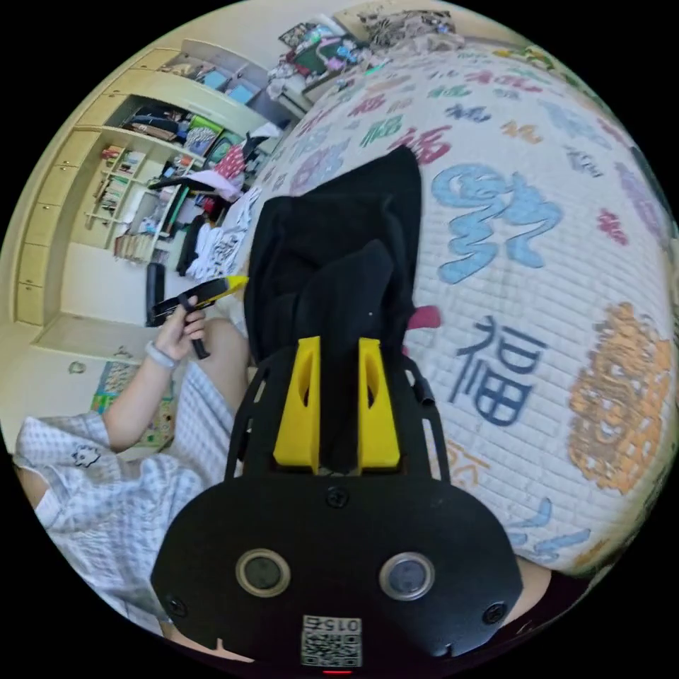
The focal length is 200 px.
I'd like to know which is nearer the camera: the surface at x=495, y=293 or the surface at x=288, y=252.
the surface at x=495, y=293
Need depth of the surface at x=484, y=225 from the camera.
15.2 cm
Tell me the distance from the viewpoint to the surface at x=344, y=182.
28.0 cm
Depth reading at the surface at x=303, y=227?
30.1 cm
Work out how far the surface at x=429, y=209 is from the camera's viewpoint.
19.1 cm
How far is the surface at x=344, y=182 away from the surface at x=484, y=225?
24.8 cm
